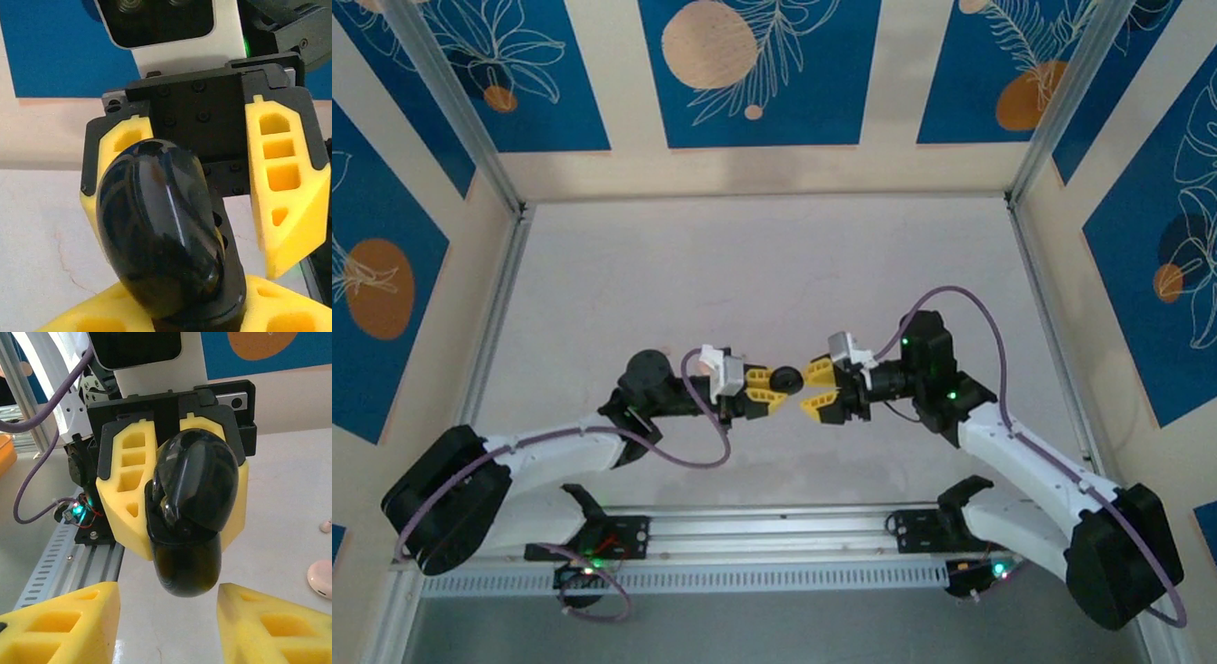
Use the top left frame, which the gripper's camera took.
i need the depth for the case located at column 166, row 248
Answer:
I'd estimate 6.1 cm.
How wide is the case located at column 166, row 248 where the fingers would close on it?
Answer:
2.2 cm or so.
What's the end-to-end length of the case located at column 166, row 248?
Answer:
close to 3.4 cm
